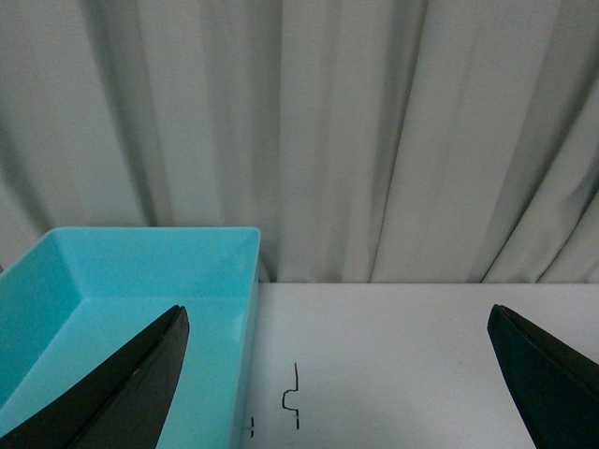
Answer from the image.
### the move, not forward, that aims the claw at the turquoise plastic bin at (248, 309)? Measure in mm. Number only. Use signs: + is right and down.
[-55, +164]

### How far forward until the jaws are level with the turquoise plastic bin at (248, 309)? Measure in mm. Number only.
183

